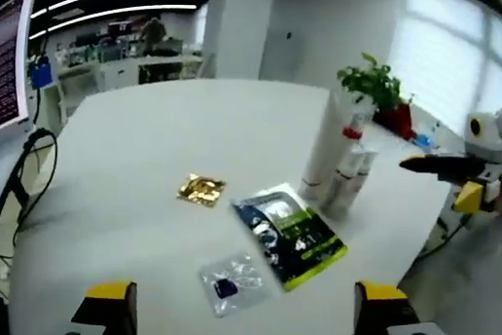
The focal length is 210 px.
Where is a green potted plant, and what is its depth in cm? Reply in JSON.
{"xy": [375, 84], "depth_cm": 76.5}
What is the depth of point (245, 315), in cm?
19.2
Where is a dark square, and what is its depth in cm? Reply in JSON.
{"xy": [231, 282], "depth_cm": 21.9}
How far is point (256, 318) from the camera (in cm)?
18.9
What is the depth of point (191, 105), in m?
0.643
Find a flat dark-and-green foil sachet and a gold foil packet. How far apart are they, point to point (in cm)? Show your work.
Flat dark-and-green foil sachet: at (289, 235), depth ≈ 27.8 cm
Gold foil packet: at (201, 189), depth ≈ 33.1 cm
Difference in the image plane ≈ 14.7 cm
Depth difference = 33.1 - 27.8 = 5.3 cm
Total distance = sqrt(difference in the image plane^2 + depth difference^2) = sqrt(14.7^2 + 5.3^2) = 15.6 cm
